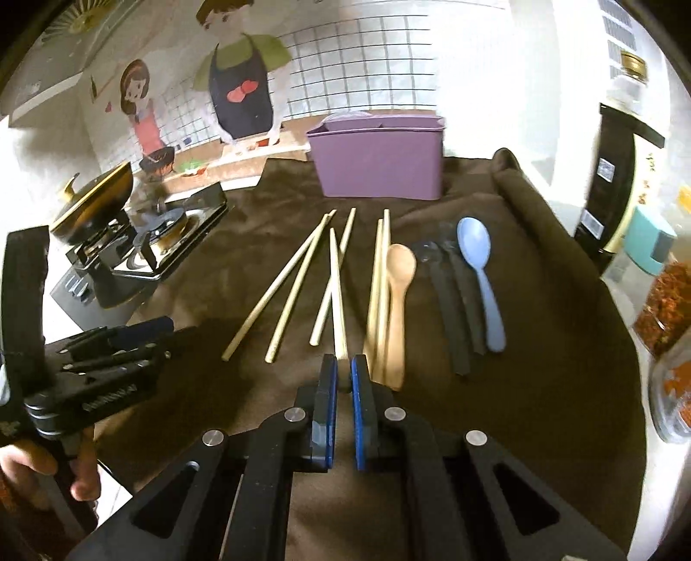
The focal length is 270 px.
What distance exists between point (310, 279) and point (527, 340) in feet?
0.664

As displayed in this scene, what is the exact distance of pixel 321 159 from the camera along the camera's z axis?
0.340 meters

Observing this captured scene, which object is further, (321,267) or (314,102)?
(314,102)

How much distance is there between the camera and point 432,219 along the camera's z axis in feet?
0.977

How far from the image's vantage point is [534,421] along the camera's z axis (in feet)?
0.408

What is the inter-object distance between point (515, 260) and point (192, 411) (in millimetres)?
326

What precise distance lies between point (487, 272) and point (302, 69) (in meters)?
0.478

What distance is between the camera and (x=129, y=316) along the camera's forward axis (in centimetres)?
26.5

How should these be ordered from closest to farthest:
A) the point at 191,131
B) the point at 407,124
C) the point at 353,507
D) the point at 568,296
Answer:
the point at 353,507
the point at 568,296
the point at 407,124
the point at 191,131

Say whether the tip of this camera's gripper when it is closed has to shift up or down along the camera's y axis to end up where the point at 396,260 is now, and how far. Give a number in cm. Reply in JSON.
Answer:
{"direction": "up", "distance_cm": 6.8}

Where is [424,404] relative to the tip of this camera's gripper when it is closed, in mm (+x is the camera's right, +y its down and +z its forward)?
(50, 35, 25)

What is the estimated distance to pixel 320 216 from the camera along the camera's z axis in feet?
1.116

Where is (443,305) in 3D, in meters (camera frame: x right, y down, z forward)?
(0.082, 0.011, 0.206)

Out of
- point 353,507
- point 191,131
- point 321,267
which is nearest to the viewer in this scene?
point 353,507

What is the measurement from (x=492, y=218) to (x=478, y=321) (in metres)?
0.169

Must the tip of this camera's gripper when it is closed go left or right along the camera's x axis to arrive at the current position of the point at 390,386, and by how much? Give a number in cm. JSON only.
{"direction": "right", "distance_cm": 3.0}

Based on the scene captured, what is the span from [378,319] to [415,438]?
5.63 inches

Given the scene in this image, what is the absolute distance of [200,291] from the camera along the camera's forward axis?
269 millimetres

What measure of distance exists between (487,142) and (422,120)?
0.163 metres

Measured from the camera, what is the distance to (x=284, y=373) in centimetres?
18.6

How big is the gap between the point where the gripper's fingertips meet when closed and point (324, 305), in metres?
0.100

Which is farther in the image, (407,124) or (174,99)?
(174,99)

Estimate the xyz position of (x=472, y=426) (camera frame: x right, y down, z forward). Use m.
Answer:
(0.080, 0.083, 0.136)

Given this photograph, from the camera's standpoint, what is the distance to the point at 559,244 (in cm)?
18.9

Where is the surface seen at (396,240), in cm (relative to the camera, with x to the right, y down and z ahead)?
(5.7, -5.7, 28.0)

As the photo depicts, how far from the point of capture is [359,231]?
304 millimetres
